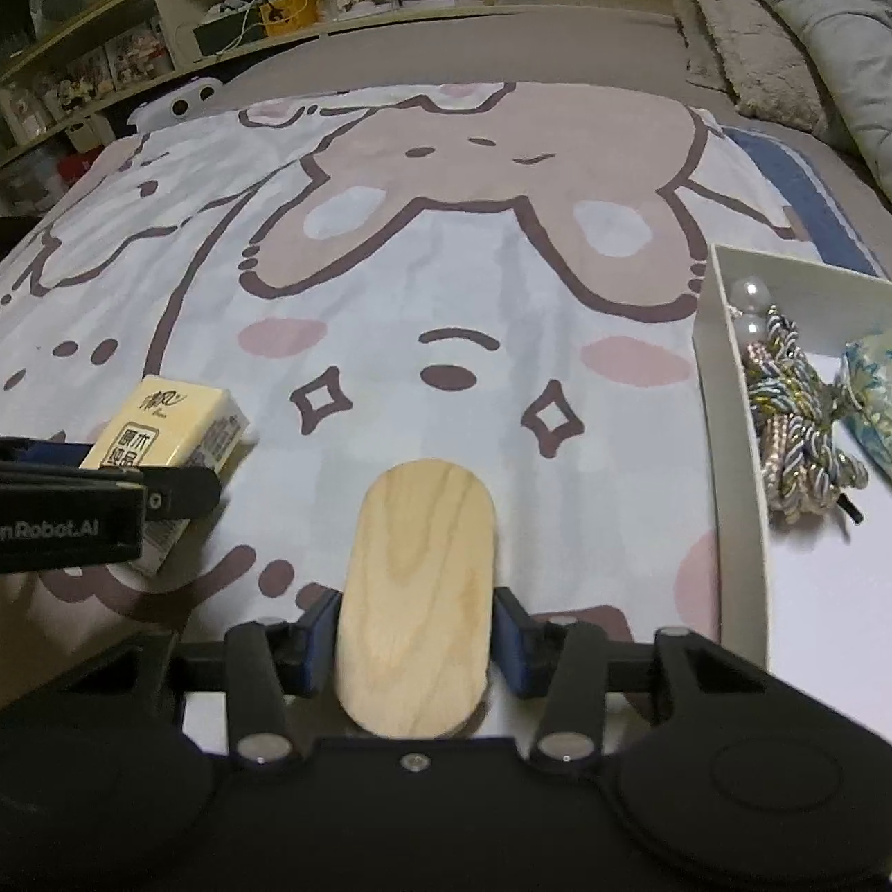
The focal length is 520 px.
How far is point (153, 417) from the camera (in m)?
0.177
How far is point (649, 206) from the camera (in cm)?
26.7
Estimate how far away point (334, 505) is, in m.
0.191
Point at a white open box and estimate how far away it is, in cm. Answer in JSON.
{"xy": [730, 435], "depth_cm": 14.9}
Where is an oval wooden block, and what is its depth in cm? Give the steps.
Position in the image: (417, 602)
Opposite edges: (343, 593), (491, 604)
Span in pixels = √((491 − 343)² + (604 − 593)²) = 148 px
Physical span ≈ 3.9 cm
Distance from the camera = focal length × physical span ÷ span in pixels = 520 × 3.9 ÷ 148 = 13.7 cm
